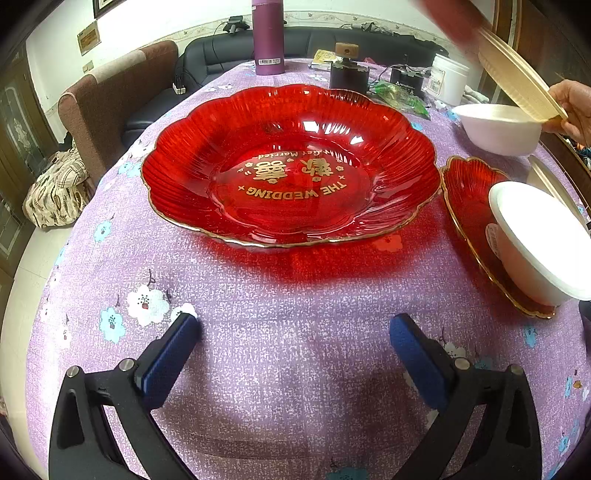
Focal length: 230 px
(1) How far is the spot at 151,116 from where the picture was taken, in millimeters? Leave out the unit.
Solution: 865
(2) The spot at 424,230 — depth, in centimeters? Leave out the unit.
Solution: 14.7
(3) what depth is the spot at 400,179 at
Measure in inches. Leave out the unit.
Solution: 6.0
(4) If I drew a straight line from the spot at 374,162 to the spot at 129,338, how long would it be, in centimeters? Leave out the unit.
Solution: 21.8
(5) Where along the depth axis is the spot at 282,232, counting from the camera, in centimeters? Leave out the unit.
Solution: 14.0
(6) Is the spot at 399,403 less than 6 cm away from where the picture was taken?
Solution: no
